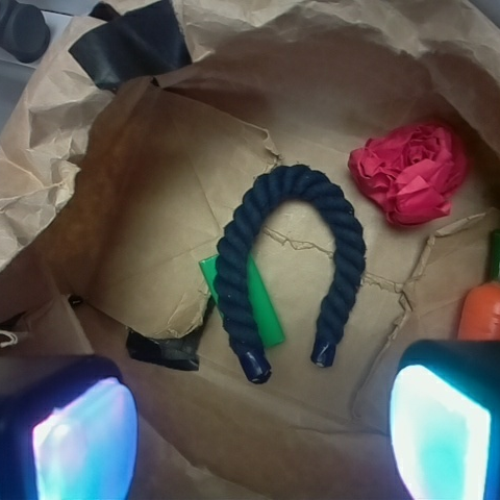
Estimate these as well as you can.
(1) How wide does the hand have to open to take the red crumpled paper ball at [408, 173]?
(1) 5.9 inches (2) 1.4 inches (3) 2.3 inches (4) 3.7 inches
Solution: (3) 2.3 inches
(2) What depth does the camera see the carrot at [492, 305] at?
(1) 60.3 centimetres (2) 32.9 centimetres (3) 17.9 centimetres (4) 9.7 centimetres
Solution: (3) 17.9 centimetres
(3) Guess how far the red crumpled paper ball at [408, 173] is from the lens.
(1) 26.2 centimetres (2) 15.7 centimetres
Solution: (2) 15.7 centimetres
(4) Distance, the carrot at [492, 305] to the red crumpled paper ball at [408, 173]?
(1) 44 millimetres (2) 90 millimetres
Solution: (2) 90 millimetres
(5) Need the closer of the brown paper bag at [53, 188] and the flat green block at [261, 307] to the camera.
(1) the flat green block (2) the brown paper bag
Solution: (2) the brown paper bag
